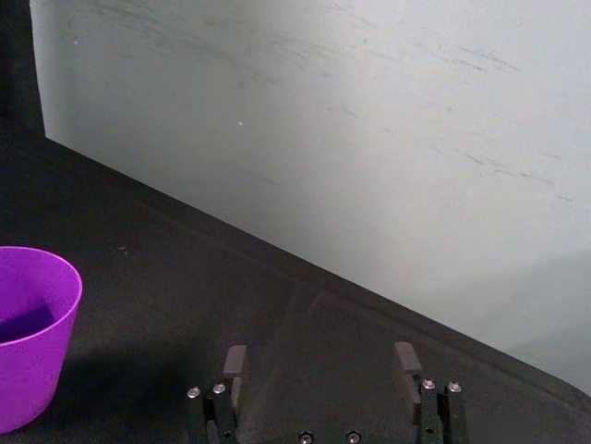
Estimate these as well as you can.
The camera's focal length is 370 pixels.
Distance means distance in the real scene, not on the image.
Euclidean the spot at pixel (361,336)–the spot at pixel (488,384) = 13 cm.
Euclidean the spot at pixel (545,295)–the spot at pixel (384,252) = 29 cm.
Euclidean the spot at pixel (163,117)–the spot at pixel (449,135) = 55 cm.
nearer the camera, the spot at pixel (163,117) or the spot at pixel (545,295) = The spot at pixel (545,295).
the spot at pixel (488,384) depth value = 35 cm.
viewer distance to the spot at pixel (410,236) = 68 cm.
